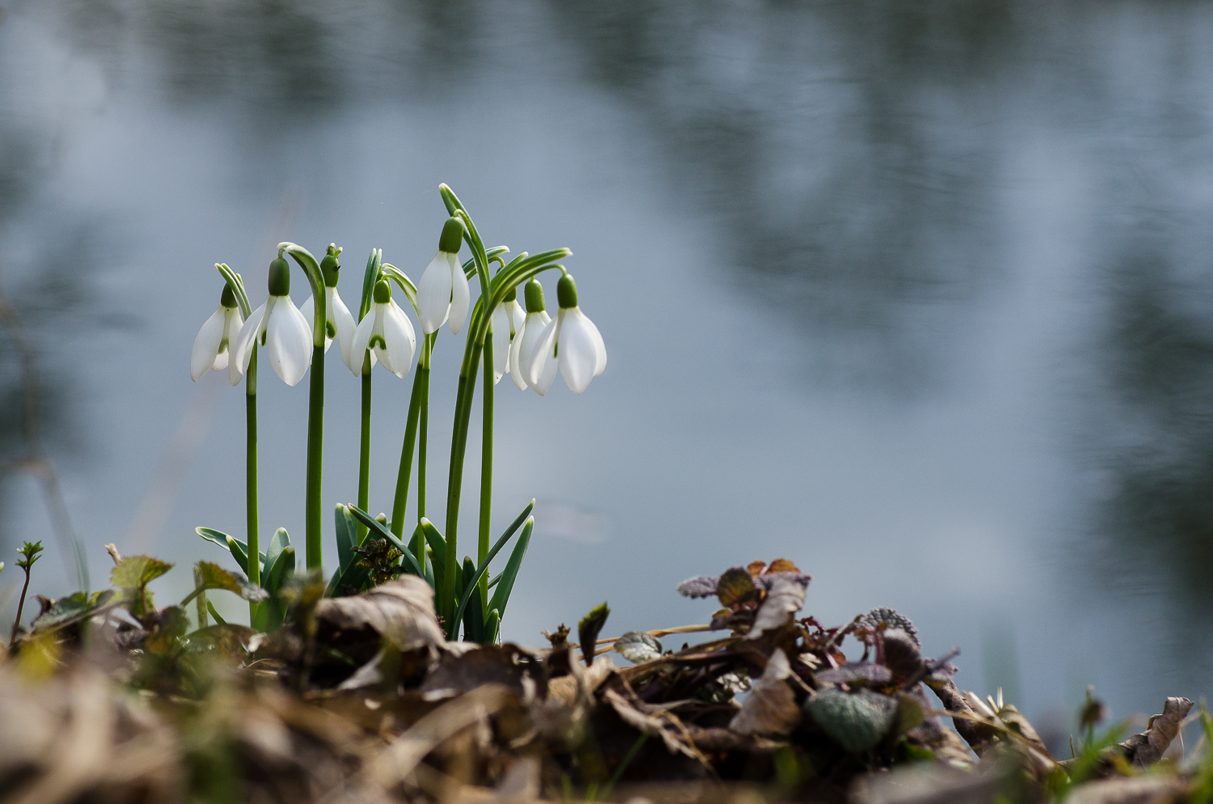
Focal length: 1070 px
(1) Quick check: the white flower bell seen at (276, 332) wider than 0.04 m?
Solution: No.
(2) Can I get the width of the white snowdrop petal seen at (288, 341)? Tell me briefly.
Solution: About 0.011 m.
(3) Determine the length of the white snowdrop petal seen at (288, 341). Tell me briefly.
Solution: I make the white snowdrop petal seen at (288, 341) about 0.022 m.
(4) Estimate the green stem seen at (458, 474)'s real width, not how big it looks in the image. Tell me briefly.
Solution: 0.003 m, roughly.
